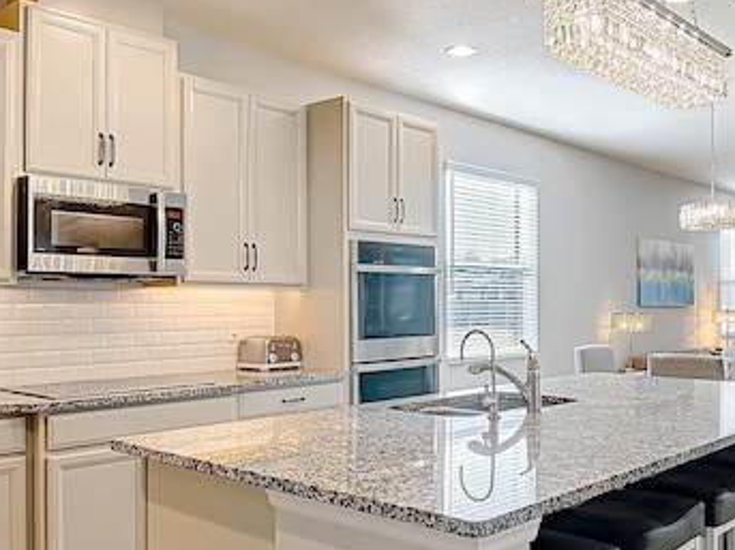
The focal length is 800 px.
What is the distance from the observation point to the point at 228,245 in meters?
4.16

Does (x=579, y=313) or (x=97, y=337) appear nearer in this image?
(x=97, y=337)

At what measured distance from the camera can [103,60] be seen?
3.67m

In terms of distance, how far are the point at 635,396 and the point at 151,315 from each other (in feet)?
7.96

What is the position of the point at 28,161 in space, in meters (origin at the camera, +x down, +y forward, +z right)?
(-0.46, 3.45, -1.39)

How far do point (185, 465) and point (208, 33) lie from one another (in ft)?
9.91

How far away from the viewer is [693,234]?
961cm

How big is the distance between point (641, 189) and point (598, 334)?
73.6 inches

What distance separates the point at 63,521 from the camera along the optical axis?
3.24 meters

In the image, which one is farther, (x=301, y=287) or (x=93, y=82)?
(x=301, y=287)

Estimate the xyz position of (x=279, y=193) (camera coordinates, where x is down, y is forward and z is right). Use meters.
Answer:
(-0.44, 4.41, -0.47)

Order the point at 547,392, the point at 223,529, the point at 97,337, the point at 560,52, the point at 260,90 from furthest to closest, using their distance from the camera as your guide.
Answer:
the point at 260,90
the point at 97,337
the point at 547,392
the point at 560,52
the point at 223,529

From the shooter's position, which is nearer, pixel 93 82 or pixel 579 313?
pixel 93 82

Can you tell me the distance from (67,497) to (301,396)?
123 centimetres

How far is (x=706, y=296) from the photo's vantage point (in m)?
9.92

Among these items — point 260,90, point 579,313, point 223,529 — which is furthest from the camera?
point 579,313

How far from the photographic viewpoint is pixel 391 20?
4110mm

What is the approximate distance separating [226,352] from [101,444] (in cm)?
122

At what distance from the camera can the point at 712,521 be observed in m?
2.59

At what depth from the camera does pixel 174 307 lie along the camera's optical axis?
427 cm

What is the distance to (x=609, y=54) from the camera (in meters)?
2.47

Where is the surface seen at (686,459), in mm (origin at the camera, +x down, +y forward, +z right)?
(488, 2032, 845)

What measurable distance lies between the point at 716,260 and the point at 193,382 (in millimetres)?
8466
